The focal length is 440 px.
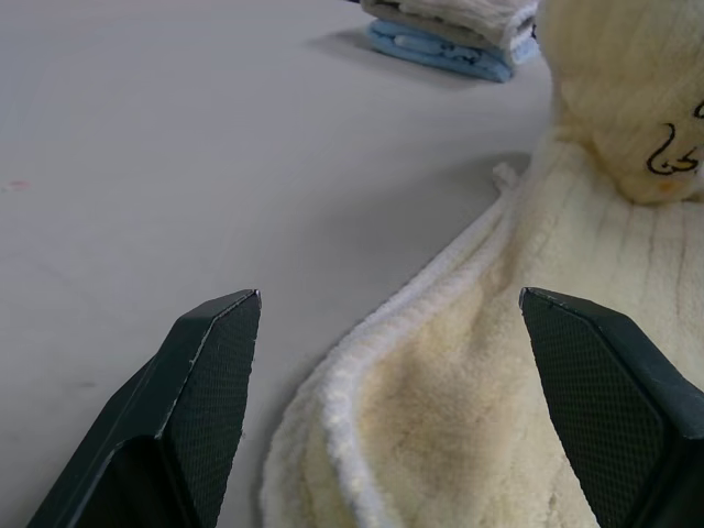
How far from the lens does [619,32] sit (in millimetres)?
186

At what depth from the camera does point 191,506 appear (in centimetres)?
6.3

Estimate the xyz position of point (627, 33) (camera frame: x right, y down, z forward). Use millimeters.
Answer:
(118, -100, 184)

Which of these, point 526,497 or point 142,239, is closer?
point 526,497

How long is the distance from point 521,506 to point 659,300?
0.124 meters

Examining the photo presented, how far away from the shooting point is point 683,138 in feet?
0.657

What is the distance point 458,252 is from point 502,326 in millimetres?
51

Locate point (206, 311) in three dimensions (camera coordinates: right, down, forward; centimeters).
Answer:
(-2.8, 0.9, 8.4)

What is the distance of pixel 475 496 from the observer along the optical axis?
10.1 centimetres

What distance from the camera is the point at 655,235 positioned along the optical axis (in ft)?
0.695

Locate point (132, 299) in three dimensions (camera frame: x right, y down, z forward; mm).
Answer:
(-80, 12, 159)

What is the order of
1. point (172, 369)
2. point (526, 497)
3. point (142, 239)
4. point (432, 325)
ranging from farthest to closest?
point (142, 239)
point (432, 325)
point (526, 497)
point (172, 369)

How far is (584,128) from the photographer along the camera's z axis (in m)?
0.231

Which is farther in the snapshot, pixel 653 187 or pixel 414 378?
pixel 653 187

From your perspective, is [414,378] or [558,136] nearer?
[414,378]

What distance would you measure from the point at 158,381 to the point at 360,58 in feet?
1.559

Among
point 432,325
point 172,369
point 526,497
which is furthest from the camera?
point 432,325

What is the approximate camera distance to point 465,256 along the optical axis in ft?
0.611

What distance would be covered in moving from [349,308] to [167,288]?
69mm

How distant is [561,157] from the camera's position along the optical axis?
0.771 feet

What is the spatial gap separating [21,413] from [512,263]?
174 mm

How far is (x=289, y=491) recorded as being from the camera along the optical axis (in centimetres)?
10.0

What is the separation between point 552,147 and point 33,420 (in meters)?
0.260
